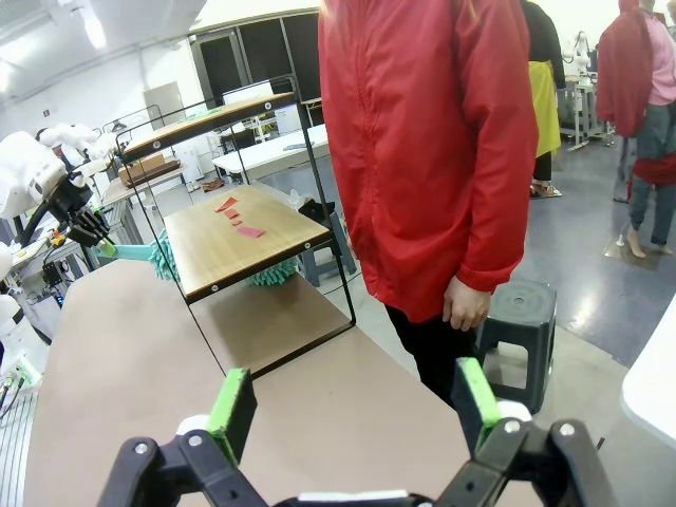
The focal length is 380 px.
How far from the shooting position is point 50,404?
0.52m

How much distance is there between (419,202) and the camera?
1.795 feet

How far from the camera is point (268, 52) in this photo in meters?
6.56

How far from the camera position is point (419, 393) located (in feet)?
1.40

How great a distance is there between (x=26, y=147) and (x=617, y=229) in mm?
2778

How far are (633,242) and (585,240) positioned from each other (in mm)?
351

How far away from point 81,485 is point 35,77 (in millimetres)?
5427

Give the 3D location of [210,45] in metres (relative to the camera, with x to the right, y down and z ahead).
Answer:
(-2.291, -3.901, 5.781)

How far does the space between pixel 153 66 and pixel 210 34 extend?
1367 millimetres

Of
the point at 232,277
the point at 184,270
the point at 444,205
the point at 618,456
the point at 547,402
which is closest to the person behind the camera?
the point at 232,277

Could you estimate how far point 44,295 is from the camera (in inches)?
81.55

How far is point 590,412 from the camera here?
105.4 cm

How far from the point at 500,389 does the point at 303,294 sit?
0.94 metres

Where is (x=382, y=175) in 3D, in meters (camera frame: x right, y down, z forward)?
(0.068, -0.132, 0.562)

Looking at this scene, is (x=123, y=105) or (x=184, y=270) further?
(x=123, y=105)

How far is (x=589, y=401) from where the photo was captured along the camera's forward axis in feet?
3.59

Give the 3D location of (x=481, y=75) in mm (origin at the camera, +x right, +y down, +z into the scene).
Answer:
(180, -236, 415)

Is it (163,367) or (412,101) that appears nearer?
(412,101)

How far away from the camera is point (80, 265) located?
2.29m

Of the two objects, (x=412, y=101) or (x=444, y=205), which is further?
(x=444, y=205)

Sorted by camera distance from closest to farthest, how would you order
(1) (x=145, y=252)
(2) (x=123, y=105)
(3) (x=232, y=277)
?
1. (3) (x=232, y=277)
2. (1) (x=145, y=252)
3. (2) (x=123, y=105)

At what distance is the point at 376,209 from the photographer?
63.0 cm

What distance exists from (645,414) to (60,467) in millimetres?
775
